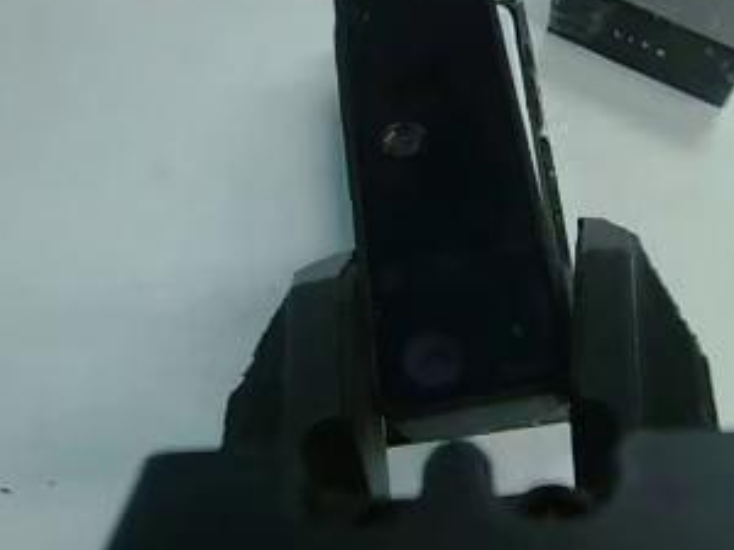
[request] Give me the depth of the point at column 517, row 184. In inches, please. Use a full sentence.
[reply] The point at column 517, row 184 appears at a camera distance of 4.5 inches.
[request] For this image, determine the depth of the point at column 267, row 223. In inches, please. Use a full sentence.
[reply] In this image, the depth of the point at column 267, row 223 is roughly 8.0 inches.
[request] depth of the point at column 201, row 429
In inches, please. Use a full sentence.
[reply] Measured from the camera, the point at column 201, row 429 is 7.6 inches away.
